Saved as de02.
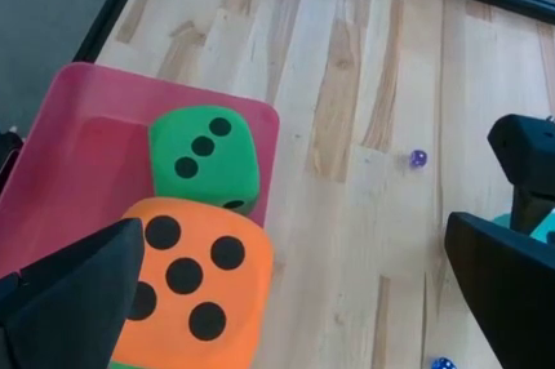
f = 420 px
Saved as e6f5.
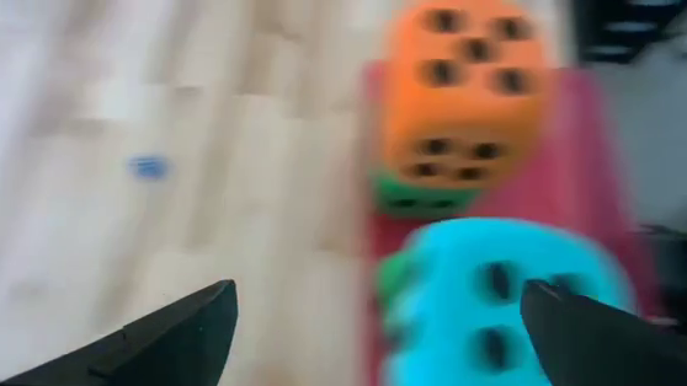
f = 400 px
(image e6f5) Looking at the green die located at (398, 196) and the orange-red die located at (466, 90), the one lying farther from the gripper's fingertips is the green die.
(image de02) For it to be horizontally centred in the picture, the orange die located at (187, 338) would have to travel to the right.
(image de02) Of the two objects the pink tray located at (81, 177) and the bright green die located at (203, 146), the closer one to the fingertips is the bright green die.
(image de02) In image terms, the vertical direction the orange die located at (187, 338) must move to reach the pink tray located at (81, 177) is up.
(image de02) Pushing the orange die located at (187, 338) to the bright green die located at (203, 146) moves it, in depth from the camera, farther
